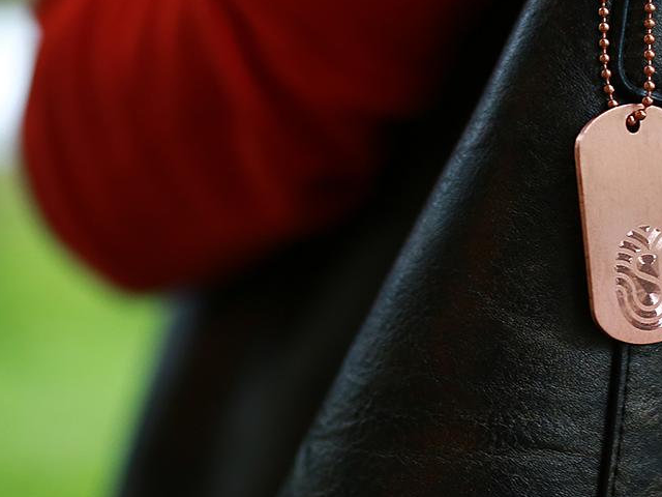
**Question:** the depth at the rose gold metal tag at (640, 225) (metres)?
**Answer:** 0.32 metres

